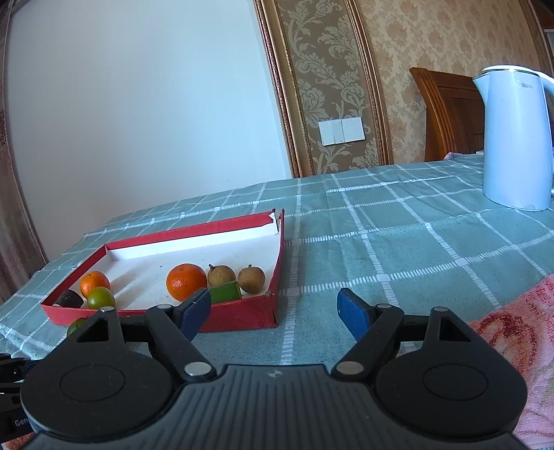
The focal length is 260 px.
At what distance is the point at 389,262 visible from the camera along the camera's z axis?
9.83 inches

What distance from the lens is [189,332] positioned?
0.100 m

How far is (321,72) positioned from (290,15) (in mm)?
257

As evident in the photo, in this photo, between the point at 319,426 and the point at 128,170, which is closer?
the point at 319,426

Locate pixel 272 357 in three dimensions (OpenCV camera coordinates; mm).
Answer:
(-1, 91, 172)

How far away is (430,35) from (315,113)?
0.826m

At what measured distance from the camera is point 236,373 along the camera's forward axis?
54 millimetres

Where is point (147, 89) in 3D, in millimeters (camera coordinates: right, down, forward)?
(-473, -531, 781)

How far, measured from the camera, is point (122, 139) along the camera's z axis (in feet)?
2.708

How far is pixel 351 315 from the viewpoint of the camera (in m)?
0.112

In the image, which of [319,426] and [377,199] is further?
[377,199]

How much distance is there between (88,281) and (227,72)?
0.849 m

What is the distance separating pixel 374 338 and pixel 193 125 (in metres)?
0.952

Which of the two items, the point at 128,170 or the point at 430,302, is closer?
the point at 430,302

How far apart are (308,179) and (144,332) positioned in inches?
23.84

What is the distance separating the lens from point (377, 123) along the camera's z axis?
87.9 centimetres

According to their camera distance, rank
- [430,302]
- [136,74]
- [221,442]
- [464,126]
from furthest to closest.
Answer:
[464,126]
[136,74]
[430,302]
[221,442]

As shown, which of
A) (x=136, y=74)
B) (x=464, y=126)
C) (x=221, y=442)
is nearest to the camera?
(x=221, y=442)

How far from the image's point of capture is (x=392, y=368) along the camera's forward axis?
53 millimetres

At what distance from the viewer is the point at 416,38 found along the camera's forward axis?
32.21 inches

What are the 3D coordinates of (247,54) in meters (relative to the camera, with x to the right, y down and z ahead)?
(-0.100, -0.655, 0.801)

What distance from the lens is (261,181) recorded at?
0.973 m

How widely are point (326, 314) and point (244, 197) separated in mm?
439
